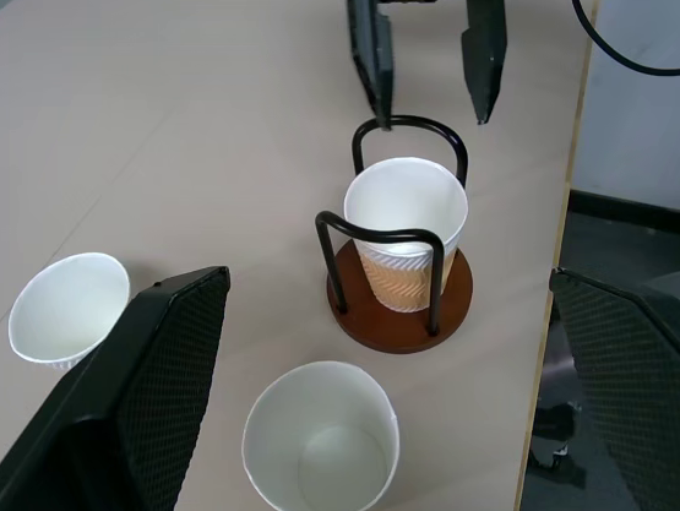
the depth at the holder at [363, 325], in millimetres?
335
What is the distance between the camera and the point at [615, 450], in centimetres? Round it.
8
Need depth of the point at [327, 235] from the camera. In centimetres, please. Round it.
26
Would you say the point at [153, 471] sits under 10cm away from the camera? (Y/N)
Y
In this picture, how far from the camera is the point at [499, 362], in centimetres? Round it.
32
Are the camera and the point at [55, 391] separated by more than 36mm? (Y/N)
Y
